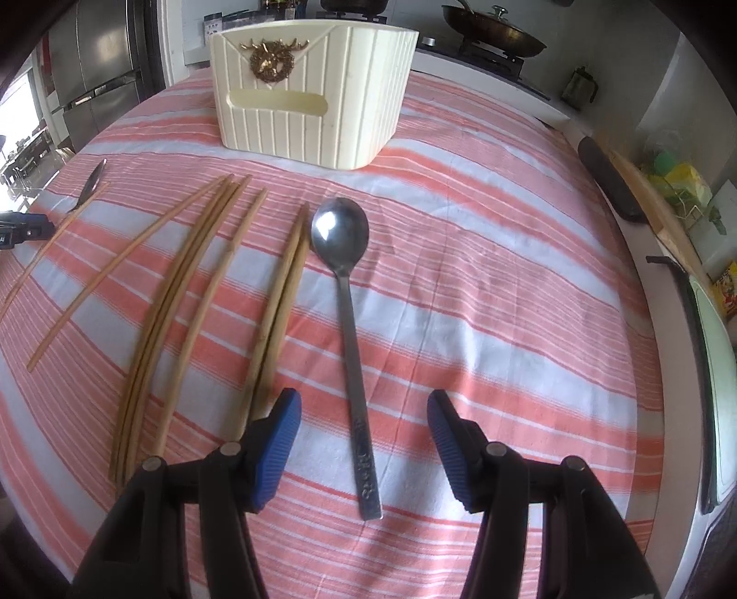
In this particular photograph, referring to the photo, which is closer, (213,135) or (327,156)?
(327,156)

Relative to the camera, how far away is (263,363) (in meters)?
0.132

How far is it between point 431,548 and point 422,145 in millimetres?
315

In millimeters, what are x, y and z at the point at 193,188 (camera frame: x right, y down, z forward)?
(-139, -106, 182)

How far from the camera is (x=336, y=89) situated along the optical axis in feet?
0.470

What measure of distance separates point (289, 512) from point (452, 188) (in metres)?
0.253

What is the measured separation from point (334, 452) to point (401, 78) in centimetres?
27.8

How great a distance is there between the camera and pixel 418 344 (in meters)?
0.148

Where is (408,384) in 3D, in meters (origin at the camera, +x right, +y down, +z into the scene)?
(0.022, 0.033, 0.138)

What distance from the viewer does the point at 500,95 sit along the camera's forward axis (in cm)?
40.8

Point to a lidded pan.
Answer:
(493, 27)

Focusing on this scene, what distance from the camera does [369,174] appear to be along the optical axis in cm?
20.8

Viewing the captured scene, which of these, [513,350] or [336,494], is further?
[513,350]

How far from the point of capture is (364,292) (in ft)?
0.519

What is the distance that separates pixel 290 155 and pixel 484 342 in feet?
0.676

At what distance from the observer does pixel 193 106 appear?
0.854ft

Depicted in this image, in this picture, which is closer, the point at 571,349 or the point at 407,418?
the point at 407,418

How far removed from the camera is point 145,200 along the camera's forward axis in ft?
0.570

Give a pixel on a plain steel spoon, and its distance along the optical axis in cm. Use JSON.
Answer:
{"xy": [352, 332], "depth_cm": 14.6}

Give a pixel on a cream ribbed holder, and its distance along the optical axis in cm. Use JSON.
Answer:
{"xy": [313, 92], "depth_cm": 14.9}
